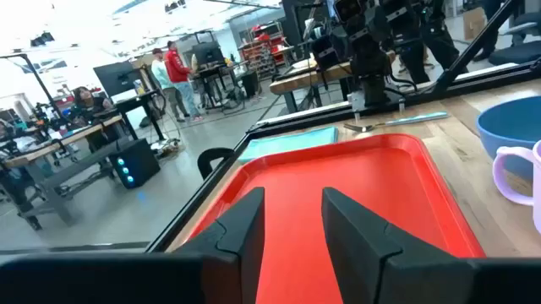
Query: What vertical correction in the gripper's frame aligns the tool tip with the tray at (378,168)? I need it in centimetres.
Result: 12.1 down
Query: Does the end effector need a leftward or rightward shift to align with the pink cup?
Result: right
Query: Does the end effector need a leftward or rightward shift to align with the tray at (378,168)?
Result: right
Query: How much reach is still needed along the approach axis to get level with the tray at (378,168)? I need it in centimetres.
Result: 32.3
